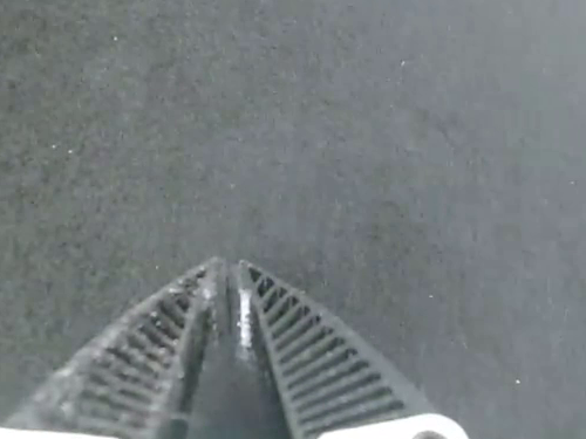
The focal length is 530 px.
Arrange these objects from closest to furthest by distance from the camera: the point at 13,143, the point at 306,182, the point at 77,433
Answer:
1. the point at 77,433
2. the point at 13,143
3. the point at 306,182

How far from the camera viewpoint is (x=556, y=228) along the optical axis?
244 mm

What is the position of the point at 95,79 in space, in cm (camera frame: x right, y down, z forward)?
(-6.3, -4.5, 16.7)

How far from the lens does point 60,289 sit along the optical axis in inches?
5.83

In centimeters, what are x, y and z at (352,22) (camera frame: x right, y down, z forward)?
(2.5, -8.2, 22.0)

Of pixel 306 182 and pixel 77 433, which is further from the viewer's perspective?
pixel 306 182

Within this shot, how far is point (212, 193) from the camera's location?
17.5 cm

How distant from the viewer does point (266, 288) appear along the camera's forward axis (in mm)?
130

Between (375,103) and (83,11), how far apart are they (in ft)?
0.373

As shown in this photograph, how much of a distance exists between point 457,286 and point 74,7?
0.560 ft

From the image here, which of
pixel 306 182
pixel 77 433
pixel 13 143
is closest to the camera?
pixel 77 433

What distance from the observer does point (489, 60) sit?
0.826 feet

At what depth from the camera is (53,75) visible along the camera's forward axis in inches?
6.35

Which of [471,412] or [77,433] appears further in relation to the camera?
[471,412]

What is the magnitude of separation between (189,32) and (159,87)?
2.6 centimetres

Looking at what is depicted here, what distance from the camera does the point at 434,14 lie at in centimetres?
24.3

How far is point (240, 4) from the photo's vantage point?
19.8 cm

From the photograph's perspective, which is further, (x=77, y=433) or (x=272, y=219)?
(x=272, y=219)

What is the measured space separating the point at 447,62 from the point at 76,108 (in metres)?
0.160

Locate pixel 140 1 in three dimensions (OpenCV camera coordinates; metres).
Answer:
(-0.053, -0.076, 0.180)

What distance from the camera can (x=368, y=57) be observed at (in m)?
0.220

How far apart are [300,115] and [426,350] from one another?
3.84 inches

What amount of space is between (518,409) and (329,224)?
0.102 m
